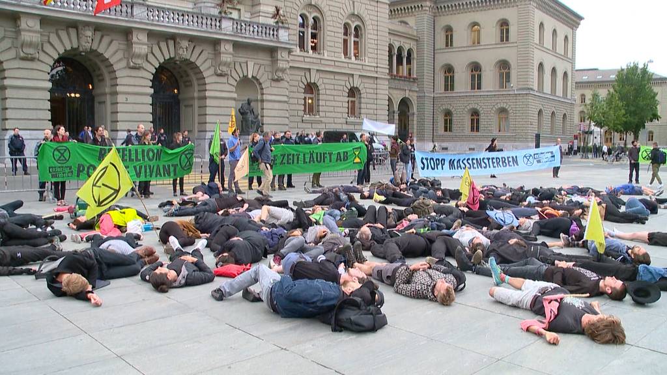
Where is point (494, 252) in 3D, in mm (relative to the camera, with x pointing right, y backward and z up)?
(2402, -9023, -976)

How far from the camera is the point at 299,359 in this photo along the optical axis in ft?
17.7

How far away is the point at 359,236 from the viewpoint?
34.0 ft

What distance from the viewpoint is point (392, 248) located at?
31.1 feet

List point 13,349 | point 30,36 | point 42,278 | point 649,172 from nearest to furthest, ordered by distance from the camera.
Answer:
point 13,349, point 42,278, point 30,36, point 649,172

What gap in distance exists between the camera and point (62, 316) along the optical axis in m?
6.54

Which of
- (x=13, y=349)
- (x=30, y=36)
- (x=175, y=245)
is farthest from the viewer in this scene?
(x=30, y=36)

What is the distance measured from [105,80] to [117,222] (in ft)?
71.5

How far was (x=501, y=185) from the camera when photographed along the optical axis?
2297cm

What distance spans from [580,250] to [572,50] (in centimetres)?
6844

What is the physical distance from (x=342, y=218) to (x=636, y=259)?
5.97m

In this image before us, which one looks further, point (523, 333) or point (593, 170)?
point (593, 170)

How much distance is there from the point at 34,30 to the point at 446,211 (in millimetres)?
22657

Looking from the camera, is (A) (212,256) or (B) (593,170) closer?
(A) (212,256)

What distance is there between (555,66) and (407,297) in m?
66.2

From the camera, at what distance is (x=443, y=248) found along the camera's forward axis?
9523 millimetres

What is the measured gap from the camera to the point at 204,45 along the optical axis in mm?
33906

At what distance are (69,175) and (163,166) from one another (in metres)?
2.79

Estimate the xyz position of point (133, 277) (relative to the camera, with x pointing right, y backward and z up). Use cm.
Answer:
(-276, -838, -125)

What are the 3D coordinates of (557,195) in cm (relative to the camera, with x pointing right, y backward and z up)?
(617, -1666, -22)

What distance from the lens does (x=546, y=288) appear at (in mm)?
6859

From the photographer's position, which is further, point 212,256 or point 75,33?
point 75,33

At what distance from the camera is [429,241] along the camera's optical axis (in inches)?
391
